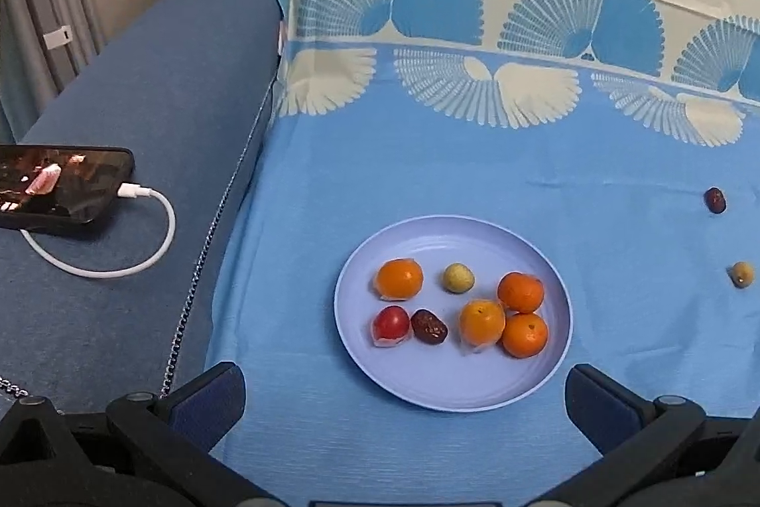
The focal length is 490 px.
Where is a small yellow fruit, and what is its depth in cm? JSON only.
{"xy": [457, 279], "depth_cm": 42.3}
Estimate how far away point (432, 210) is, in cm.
51.0
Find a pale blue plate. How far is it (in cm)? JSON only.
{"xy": [447, 378], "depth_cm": 37.9}
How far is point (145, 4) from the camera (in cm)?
81.7
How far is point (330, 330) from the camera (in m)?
0.403
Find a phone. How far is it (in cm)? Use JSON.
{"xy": [49, 190], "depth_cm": 26.4}
